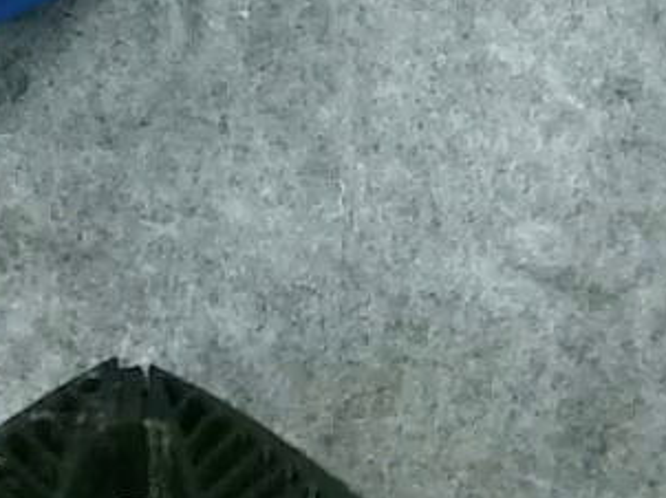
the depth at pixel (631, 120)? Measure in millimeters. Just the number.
150
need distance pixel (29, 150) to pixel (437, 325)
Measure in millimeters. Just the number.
62
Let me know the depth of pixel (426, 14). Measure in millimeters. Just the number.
146
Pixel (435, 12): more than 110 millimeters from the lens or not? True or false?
True.
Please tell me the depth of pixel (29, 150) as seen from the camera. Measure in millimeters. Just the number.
136
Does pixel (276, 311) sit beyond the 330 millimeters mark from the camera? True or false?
False.
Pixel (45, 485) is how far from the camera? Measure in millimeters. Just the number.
99
